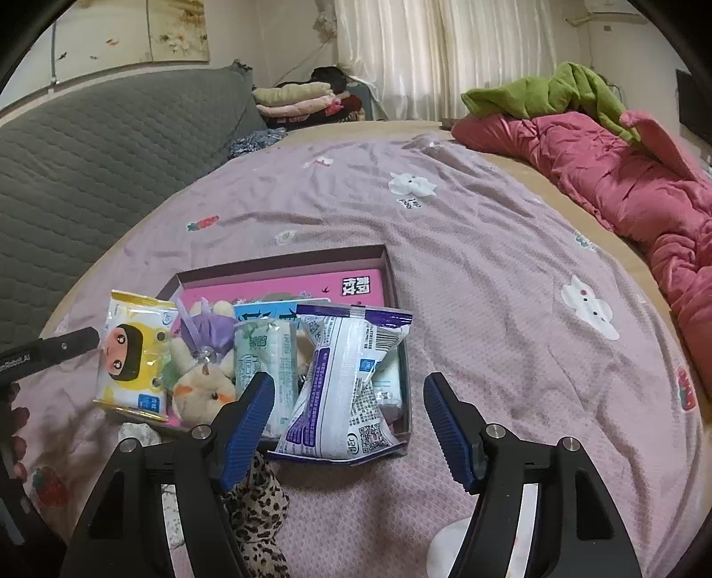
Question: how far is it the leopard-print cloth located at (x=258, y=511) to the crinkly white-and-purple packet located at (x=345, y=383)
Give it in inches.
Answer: Around 3.9 in, point to point.

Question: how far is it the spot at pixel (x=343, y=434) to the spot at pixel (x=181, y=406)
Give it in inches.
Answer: Around 4.9 in, point to point.

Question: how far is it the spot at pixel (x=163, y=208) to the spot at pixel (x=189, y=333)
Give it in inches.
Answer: Around 27.8 in, point to point.

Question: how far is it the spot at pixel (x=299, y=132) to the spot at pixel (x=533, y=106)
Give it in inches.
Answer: Around 47.1 in, point to point.

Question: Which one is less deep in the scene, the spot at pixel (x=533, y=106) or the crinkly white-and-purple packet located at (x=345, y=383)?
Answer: The crinkly white-and-purple packet located at (x=345, y=383), it seems.

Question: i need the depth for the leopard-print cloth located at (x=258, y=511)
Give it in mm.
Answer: The depth is 123 mm.

